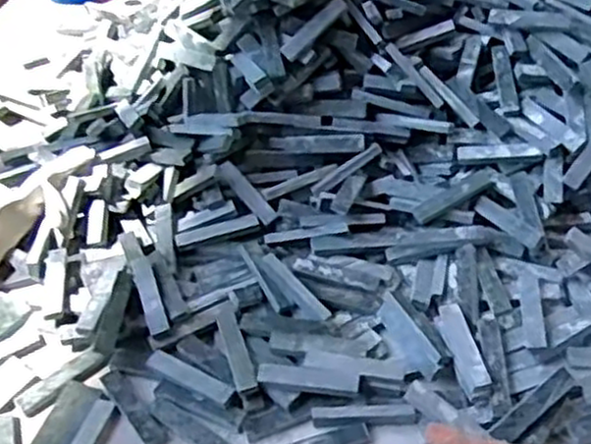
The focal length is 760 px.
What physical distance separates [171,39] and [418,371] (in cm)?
33.9

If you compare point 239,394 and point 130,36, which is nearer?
point 239,394

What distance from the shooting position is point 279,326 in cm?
50.5

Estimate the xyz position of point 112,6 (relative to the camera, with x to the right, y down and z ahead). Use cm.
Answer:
(-19.6, -23.2, 82.3)

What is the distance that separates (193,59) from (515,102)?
25.6 centimetres

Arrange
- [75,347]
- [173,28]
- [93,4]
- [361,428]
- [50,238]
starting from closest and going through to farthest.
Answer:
[361,428] → [75,347] → [50,238] → [173,28] → [93,4]

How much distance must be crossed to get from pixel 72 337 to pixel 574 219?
364mm

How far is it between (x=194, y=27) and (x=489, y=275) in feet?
1.014

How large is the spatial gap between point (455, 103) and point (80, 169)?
29.0 centimetres

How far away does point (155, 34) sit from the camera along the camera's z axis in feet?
2.147

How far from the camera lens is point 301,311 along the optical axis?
0.520m

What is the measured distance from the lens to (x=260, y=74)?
1.907 ft

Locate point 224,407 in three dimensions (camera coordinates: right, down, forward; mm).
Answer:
(-44, 115, 477)

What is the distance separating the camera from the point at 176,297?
52.6 cm

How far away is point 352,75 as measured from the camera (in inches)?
23.97

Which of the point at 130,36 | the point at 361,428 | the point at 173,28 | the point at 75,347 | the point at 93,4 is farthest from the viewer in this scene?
the point at 93,4

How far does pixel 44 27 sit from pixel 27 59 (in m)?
0.054

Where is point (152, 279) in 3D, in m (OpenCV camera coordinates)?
(-0.097, 0.039, 0.526)

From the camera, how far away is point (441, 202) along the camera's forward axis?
0.554m

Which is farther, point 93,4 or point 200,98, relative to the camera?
point 93,4

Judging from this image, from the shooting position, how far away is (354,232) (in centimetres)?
55.7

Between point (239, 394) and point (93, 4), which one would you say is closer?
point (239, 394)

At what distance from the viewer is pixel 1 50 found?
77.5 centimetres
